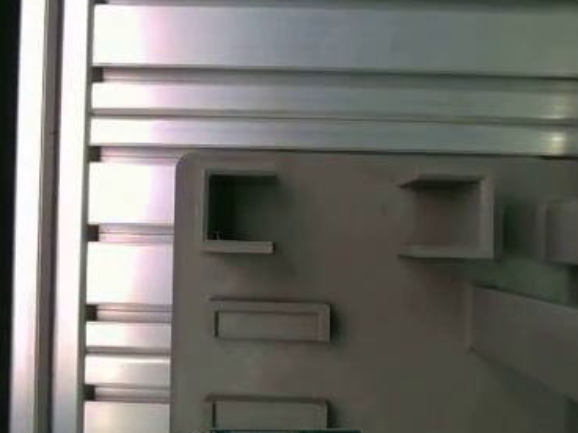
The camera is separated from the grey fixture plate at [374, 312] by 12 in.
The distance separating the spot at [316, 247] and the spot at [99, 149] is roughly 5 in.
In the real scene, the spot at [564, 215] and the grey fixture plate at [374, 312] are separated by 4 in, point to point.
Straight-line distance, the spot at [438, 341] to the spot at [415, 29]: 6 in.
